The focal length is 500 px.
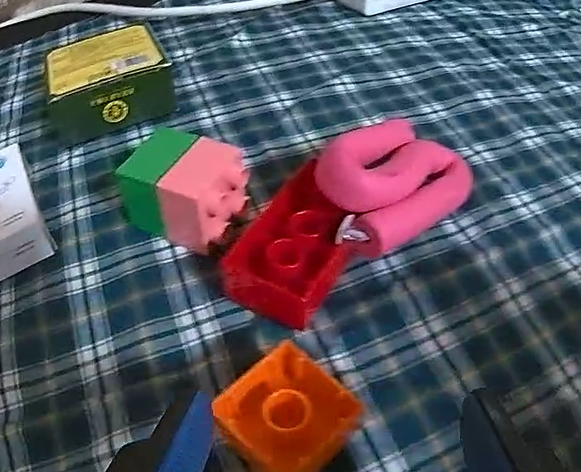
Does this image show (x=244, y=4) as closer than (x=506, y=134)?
No

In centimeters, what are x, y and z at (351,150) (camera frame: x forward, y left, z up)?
(17.6, -2.1, 3.0)

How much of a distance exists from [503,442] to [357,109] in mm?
209

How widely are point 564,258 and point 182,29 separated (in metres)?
0.284

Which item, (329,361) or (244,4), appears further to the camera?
(244,4)

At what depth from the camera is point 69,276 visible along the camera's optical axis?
18.8 cm

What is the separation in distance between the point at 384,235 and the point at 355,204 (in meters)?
0.014

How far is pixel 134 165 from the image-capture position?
185mm

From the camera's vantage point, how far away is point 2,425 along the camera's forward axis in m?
0.144

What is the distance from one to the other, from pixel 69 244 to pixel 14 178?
1.62 inches

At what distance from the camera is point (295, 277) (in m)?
0.166

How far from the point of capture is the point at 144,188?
18.2cm

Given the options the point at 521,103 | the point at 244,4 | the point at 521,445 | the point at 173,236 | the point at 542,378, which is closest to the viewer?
the point at 521,445

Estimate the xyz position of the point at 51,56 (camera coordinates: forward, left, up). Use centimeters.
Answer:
(25.2, 13.7, 10.3)

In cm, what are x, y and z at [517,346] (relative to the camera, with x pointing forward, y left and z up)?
(16.6, -8.2, -4.0)

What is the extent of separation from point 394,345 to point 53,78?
0.687ft

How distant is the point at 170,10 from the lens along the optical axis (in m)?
0.329

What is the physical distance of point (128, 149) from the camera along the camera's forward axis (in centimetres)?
24.1

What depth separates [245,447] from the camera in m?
0.126

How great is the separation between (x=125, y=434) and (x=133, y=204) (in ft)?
0.294

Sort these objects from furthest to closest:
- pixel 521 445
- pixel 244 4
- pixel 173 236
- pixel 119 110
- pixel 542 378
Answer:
pixel 244 4, pixel 119 110, pixel 173 236, pixel 542 378, pixel 521 445

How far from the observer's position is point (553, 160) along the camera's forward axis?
0.773 ft

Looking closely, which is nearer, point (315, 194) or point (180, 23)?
point (315, 194)
